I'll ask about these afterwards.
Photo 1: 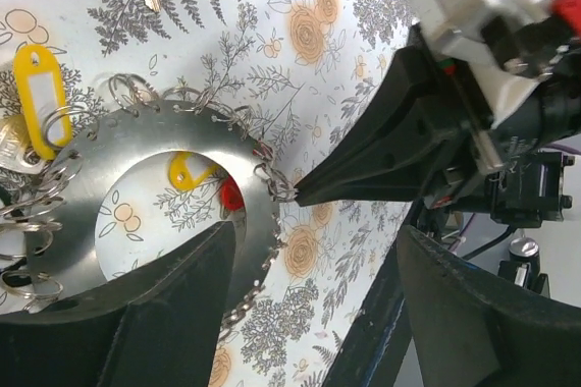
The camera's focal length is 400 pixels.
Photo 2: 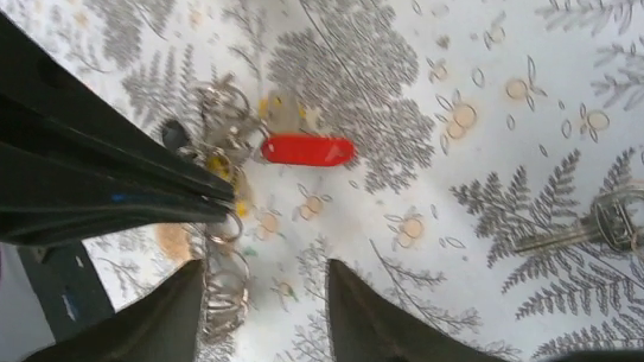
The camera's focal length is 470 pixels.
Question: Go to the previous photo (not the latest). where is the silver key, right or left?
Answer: Left.

